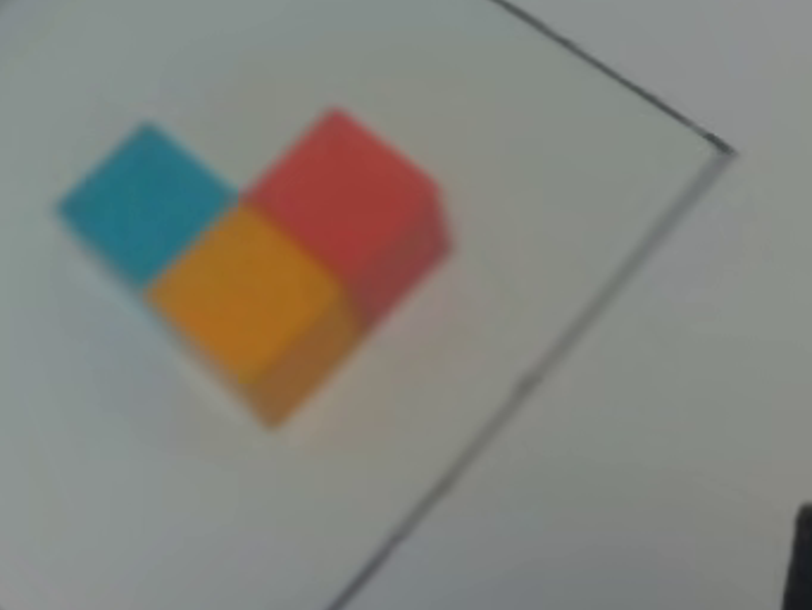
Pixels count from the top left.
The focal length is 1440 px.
> Swinging the camera left or right: which one points it more at the orange block at (251, 301)? Format: JSON
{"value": "left"}
> If the screen darkens row by row starting at the top, which of the sky-blue cube at (151, 194) or the orange block at (251, 301) goes dark first? Format: JSON
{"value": "the sky-blue cube"}
> Using pixel coordinates with the origin at the top-left corner, does the red cube at (346, 194) have a smaller x value than the sky-blue cube at (151, 194)? Format: JSON
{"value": "no"}
